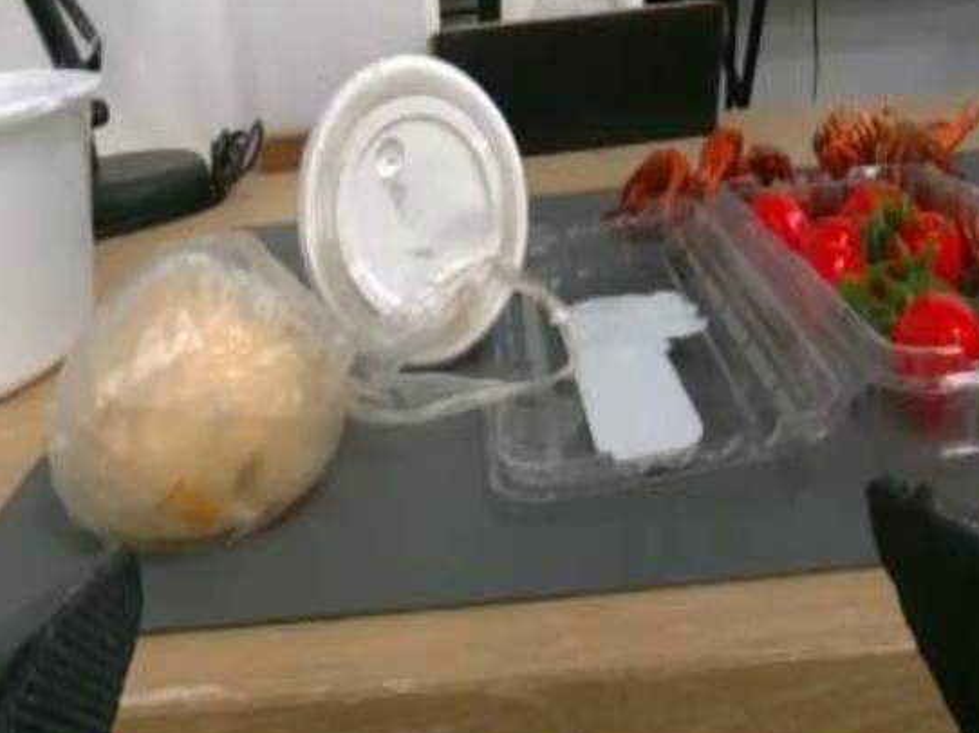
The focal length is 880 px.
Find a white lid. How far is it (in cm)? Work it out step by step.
Position in the image: (410, 172)
Edge pixels: (298, 223), (514, 141)
Size in pixels = √((514 - 298)² + (223 - 141)²) = 231 px
Actual size ≈ 8.7 cm
Distance = focal length · actual size / size in pixels = 880 · 8.7 / 231 = 33.1 cm
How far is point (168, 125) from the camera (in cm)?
80.6
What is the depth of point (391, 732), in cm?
20.7
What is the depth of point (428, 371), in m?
0.338
